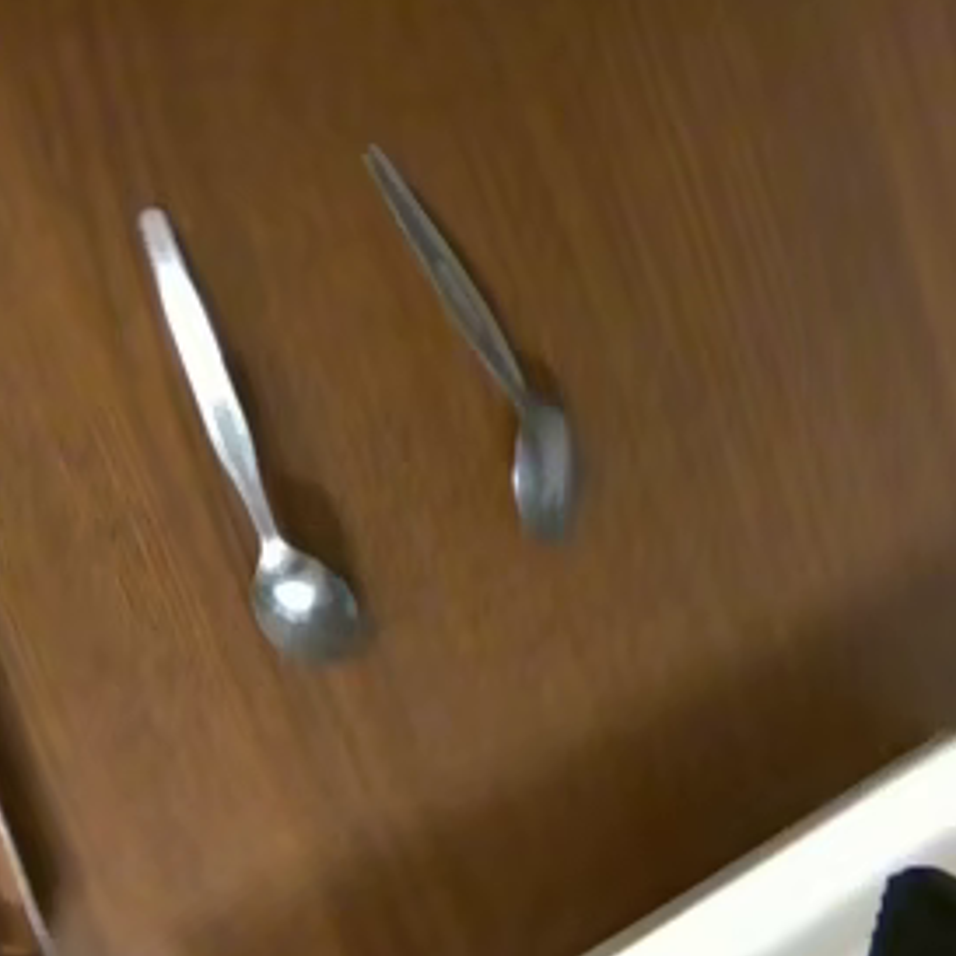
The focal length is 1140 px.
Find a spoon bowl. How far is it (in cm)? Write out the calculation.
Position in the image: (306, 600)
Endpoints: (252, 579), (359, 639)
Apparent span = sqrt((359 - 252)^2 + (639 - 579)^2) = 123 px
Actual span: about 3.6 cm
Distance = focal length * actual span / apparent span = 1140 * 3.6 / 123 = 33.4 cm
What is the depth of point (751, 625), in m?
0.377
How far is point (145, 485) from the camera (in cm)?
31.5
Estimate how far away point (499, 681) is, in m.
0.349
